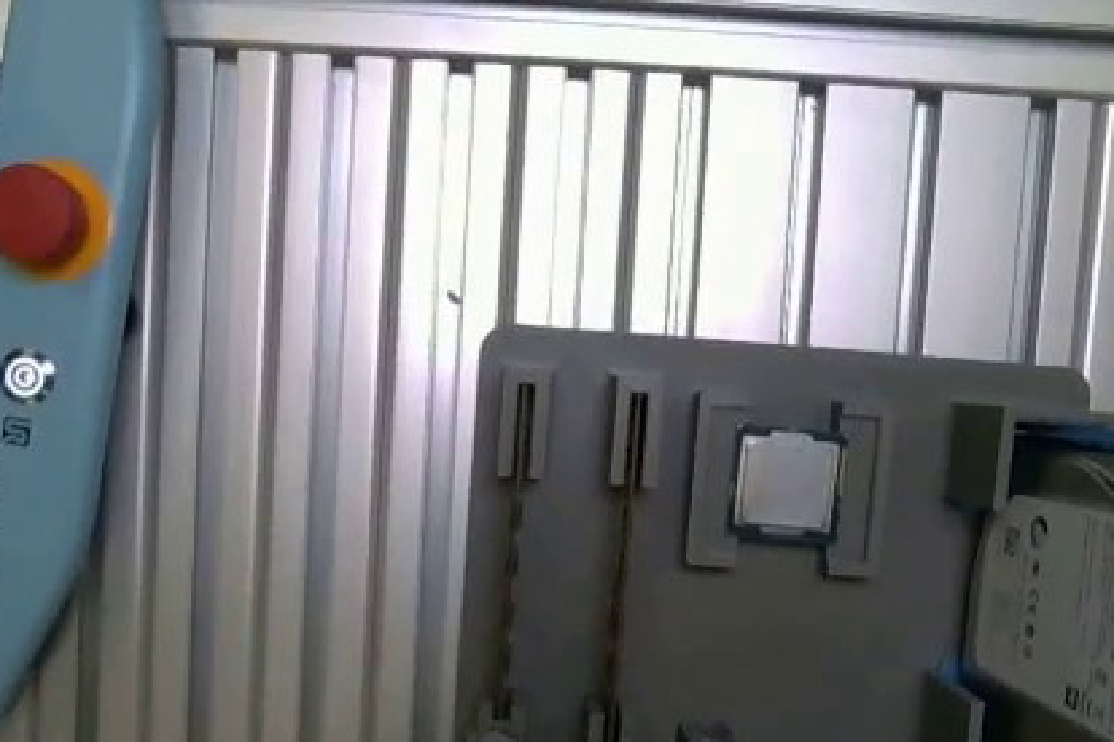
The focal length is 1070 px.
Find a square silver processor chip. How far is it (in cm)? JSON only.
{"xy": [789, 487], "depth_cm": 34.7}
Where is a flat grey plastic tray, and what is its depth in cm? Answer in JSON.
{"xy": [762, 668], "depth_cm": 36.2}
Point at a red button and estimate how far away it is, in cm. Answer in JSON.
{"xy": [36, 216], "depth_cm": 30.7}
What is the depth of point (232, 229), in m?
0.361
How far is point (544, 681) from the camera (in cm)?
36.2
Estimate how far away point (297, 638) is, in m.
0.369
